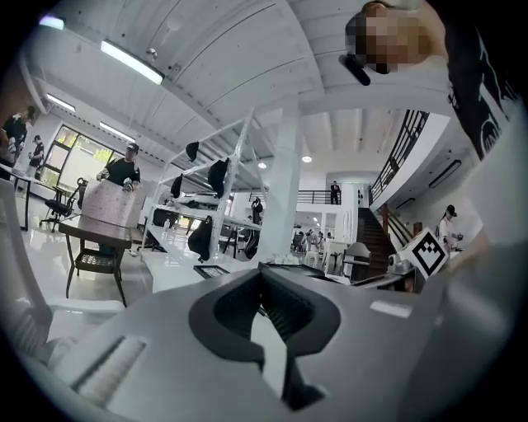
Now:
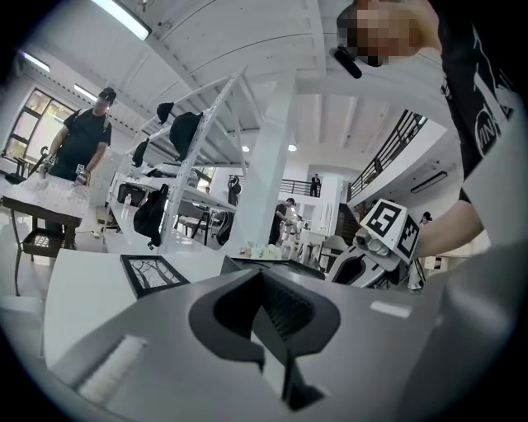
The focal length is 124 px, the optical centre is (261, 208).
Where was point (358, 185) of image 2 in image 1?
[378, 186]
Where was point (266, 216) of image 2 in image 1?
[285, 231]
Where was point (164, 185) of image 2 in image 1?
[208, 217]
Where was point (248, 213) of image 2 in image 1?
[271, 230]
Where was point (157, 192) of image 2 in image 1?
[204, 222]
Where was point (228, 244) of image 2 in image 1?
[256, 257]
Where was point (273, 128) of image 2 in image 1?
[285, 156]
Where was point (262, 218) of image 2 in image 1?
[283, 232]
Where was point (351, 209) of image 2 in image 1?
[373, 213]
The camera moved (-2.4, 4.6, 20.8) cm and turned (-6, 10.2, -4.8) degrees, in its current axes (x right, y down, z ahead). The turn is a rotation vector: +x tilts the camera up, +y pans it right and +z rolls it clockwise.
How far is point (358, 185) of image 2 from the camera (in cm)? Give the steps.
In image 1: (378, 186)
Lens distortion: too large to triangulate
Estimated depth ≈ 504.8 cm
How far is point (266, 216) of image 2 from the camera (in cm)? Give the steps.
In image 1: (285, 231)
Lens distortion: small
With the camera's turn undone = (285, 231) rotated by (6, -10.2, 4.8) degrees = (261, 218)
Parallax in x = 261 − 266 = -5 px, too small to triangulate
Estimated depth ≈ 84.3 cm
